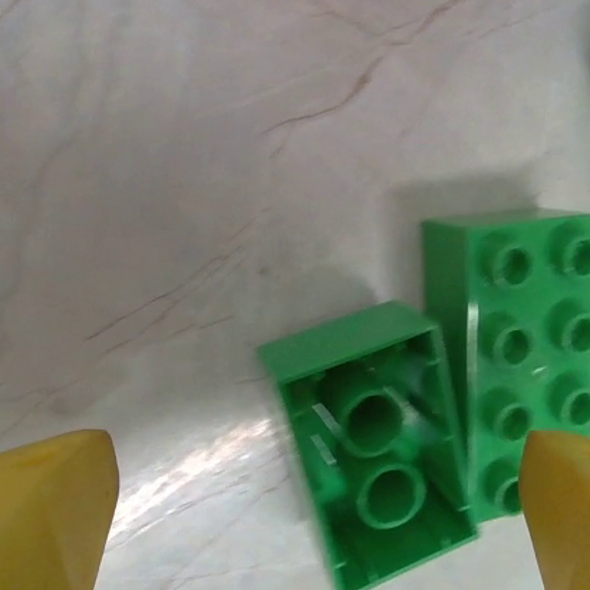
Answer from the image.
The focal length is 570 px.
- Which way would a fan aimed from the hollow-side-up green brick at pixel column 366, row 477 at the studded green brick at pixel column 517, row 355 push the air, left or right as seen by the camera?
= right
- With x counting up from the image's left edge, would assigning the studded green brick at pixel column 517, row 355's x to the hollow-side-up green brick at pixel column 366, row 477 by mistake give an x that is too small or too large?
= too large
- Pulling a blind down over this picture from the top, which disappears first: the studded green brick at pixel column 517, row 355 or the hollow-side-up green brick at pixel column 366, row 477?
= the studded green brick
